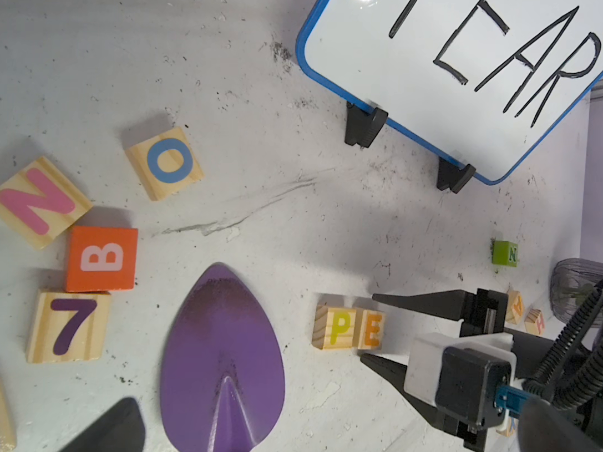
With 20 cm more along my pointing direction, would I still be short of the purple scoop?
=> no
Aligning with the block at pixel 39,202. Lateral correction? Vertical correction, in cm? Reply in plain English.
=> It needs 13.5 cm to the left and 1.3 cm up.
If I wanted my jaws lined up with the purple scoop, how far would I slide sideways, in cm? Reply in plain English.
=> Roughly 6.5 cm to the left for the purple scoop.
